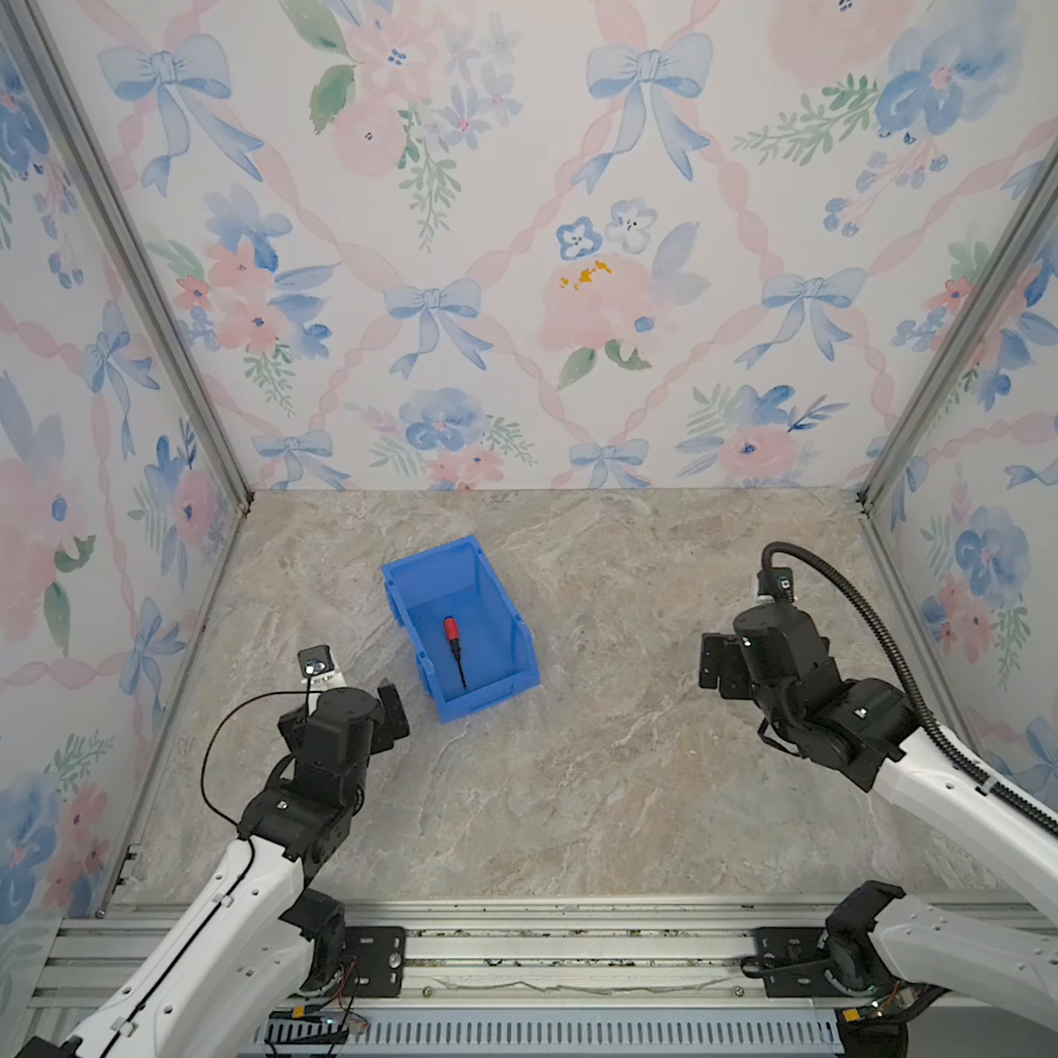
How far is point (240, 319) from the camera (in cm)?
99.0
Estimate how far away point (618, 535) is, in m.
1.168
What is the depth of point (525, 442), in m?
1.179
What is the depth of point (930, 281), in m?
0.945
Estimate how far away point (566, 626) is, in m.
1.049
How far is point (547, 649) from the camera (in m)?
1.023
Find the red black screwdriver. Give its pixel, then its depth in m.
(452, 629), 1.023 m
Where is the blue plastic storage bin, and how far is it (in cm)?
(457, 578), 105.1 cm
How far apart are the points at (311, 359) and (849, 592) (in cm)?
86.1
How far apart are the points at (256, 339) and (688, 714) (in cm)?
86.3
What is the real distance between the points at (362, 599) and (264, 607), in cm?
15.9
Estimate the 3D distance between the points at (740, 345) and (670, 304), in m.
0.139
